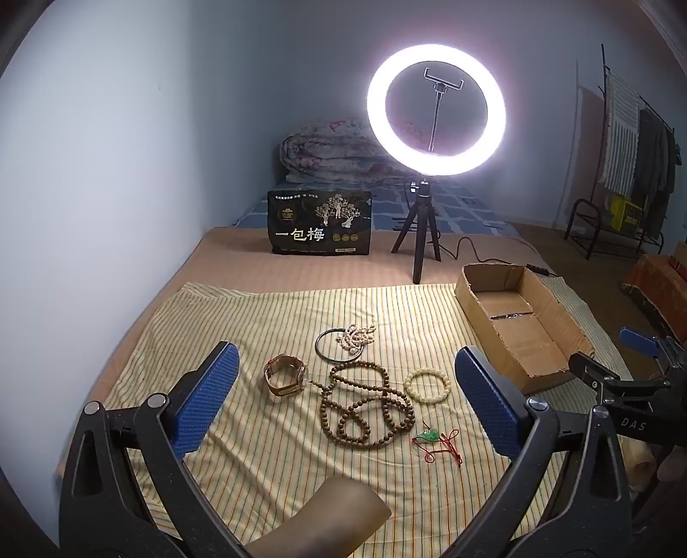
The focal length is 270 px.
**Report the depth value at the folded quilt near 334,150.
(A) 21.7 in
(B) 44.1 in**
(B) 44.1 in

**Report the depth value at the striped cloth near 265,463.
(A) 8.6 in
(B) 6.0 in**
(A) 8.6 in

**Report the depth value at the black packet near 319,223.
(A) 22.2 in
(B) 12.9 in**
(A) 22.2 in

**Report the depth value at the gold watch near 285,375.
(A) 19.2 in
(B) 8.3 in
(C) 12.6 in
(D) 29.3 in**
(C) 12.6 in

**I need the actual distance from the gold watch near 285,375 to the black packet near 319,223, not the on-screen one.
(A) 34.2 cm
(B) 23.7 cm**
(A) 34.2 cm

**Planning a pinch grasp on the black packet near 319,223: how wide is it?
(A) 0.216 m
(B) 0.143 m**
(B) 0.143 m

